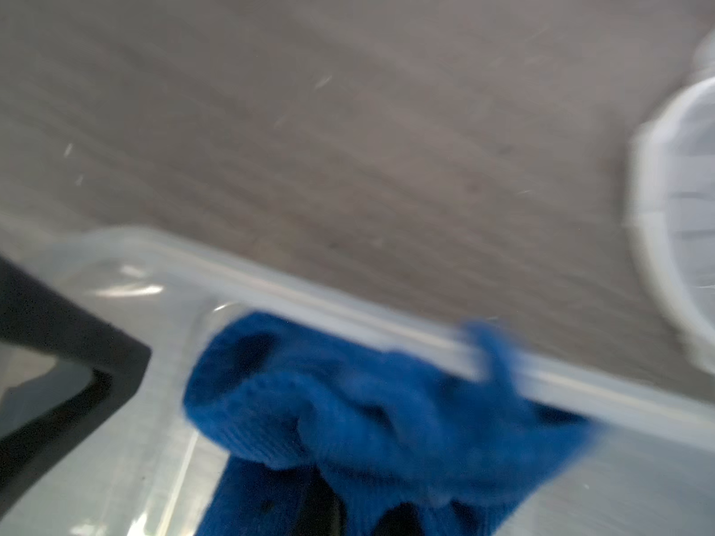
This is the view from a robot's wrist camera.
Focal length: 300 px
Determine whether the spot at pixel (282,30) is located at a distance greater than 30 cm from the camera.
No.
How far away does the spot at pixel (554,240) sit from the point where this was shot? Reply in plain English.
15.0 cm from the camera.
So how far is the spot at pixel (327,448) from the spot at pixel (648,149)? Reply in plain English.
Roughly 20.9 cm in a straight line.
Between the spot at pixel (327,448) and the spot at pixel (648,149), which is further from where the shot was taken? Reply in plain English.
The more distant is the spot at pixel (648,149).
